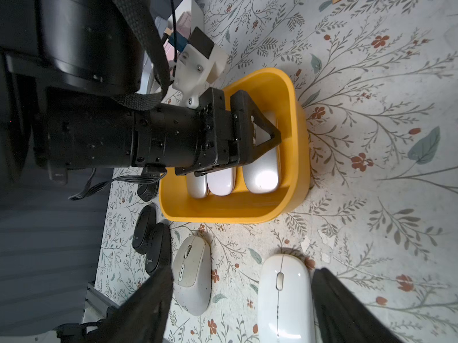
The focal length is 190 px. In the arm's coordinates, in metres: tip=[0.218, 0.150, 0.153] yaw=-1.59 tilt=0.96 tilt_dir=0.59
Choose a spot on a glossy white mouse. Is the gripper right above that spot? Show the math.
Glossy white mouse: at (285, 296)
Going straight down, the gripper lands at: (333, 251)
Offset right in the image ~ -0.045 m
Offset up in the image ~ -0.043 m
Image right, in the arm's axes = (cos(yaw), sin(yaw)) = (cos(-1.59), sin(-1.59)) = (-0.019, -1.000)
Image up, in the arm's axes = (-sin(yaw), cos(yaw)) = (1.000, -0.019)
Move = offset right * image right + offset up * image up = -0.045 * (-0.019, -1.000) + (-0.043) * (1.000, -0.019) = (-0.042, 0.046) m
Target = tip + move = (0.218, 0.150) + (-0.042, 0.046) = (0.176, 0.196) m
Length of the move = sqrt((-0.042)**2 + 0.046**2) = 0.062 m
Lined up (within 0.02 m)? 0.062 >= 0.02, so no
